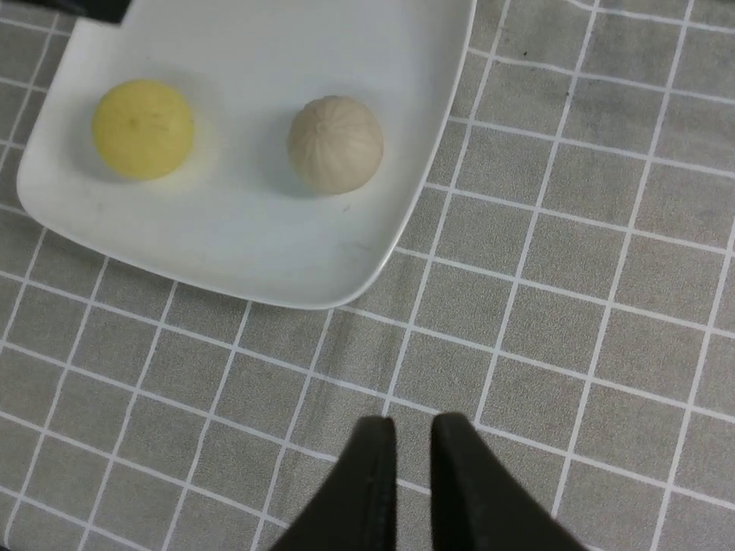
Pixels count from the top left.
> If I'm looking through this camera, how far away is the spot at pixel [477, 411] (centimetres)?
About 36.8 cm.
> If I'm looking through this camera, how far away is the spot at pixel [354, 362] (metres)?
About 0.390 m.
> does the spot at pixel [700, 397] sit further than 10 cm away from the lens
Yes.
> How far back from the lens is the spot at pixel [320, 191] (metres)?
About 0.405 m.
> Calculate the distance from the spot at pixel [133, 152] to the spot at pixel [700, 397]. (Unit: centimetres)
About 32.8 cm.
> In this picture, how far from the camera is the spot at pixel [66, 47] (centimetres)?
About 48.3 cm.
